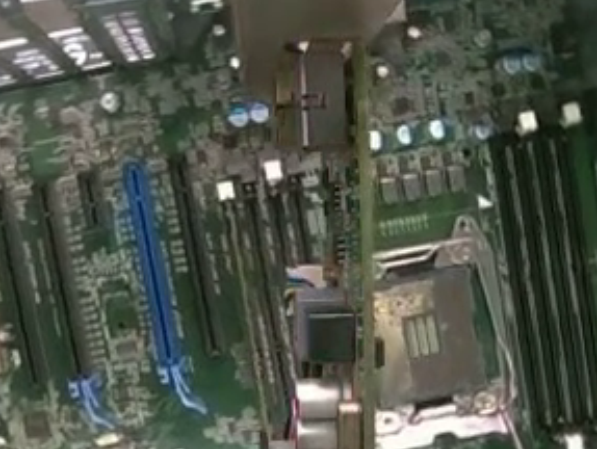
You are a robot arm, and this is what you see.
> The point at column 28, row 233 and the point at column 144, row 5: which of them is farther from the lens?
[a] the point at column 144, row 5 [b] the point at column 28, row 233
[b]
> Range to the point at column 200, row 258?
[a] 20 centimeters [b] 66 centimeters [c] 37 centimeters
[c]
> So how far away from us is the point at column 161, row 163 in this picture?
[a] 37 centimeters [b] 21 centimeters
[a]
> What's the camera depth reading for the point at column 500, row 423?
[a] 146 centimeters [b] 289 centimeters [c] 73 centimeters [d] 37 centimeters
[d]
